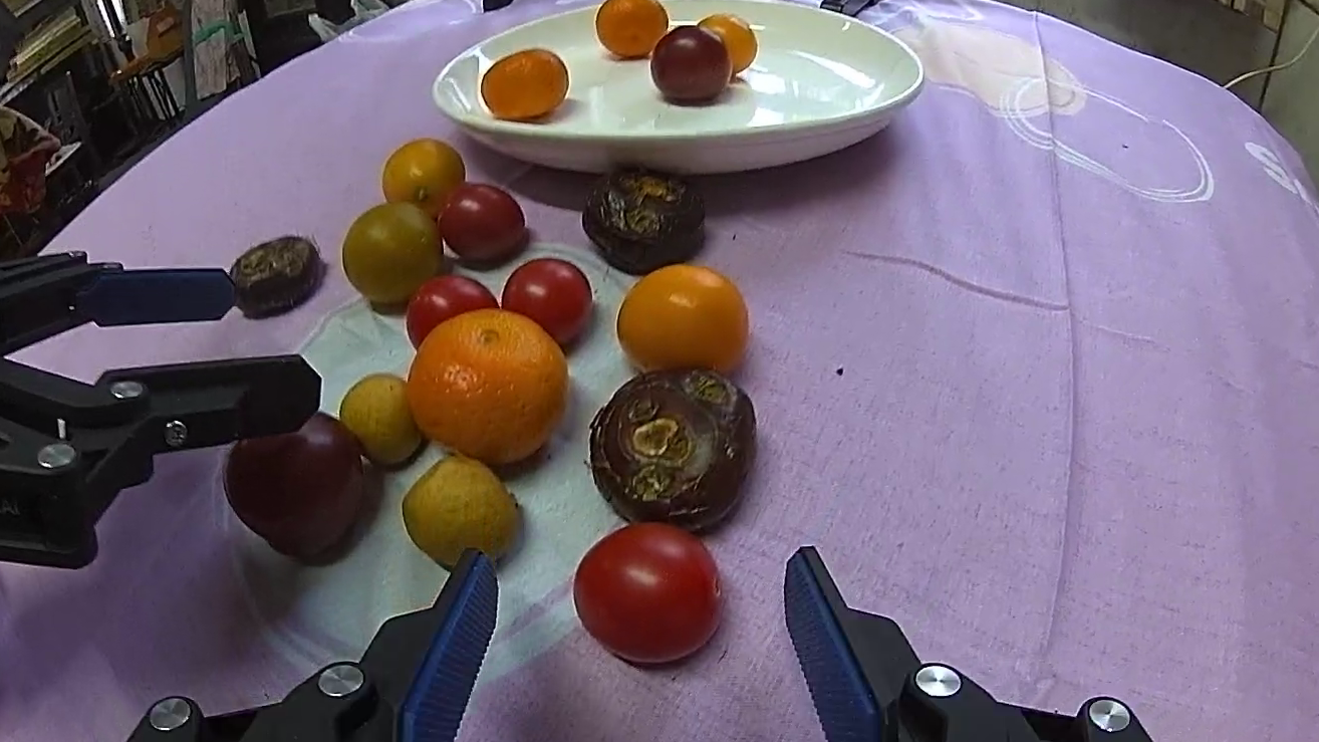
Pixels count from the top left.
### If the camera pans left, does the dark purple plum leave the frame earlier or later than whatever is at the centre right now?
later

### Of the two ends of the x-interval covering the red tomato seen at 647,593 and the dark purple plum, which, left or right, is set by the dark purple plum?
left

